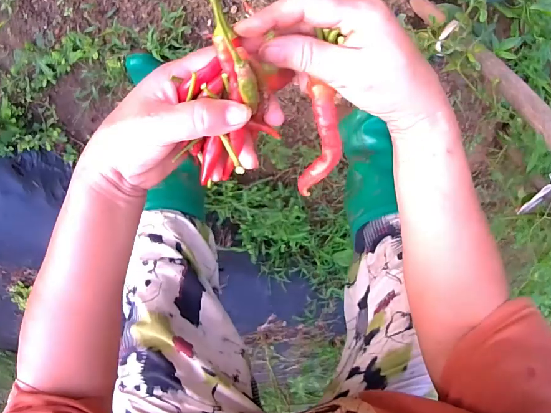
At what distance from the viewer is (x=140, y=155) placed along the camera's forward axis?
0.765ft

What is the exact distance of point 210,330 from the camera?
0.484 meters

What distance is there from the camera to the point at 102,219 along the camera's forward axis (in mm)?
246

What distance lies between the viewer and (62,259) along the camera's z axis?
239 mm

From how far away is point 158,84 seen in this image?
23.5 cm

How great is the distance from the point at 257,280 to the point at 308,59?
91.2 cm

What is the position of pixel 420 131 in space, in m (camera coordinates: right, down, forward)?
(0.094, -0.048, 0.234)

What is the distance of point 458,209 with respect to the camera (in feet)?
0.821

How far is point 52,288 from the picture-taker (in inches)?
9.40

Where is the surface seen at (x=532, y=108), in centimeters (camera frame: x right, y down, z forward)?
(25.9, -9.5, 31.3)

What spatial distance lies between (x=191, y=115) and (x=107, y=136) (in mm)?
63

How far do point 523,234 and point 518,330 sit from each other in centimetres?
59.7

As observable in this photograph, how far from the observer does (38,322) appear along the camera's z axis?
237 millimetres

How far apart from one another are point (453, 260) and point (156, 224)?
407 millimetres

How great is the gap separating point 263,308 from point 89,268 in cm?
95.1

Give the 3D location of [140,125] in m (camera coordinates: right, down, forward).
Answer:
(-0.084, -0.049, 0.224)

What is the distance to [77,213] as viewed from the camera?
240 mm

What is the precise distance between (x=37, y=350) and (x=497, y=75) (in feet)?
1.656
